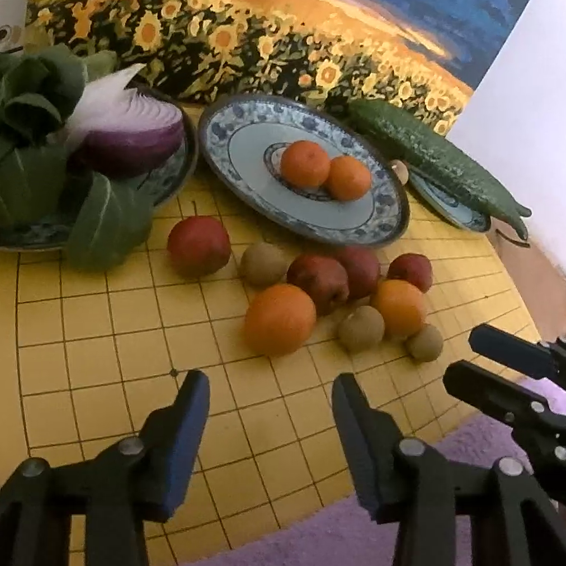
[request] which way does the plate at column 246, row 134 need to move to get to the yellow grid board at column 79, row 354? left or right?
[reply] Left.
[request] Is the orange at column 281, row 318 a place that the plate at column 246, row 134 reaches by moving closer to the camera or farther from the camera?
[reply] Closer.
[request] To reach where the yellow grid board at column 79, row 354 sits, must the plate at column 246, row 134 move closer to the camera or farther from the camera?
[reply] Closer.
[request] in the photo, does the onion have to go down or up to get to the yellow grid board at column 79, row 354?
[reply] Down.
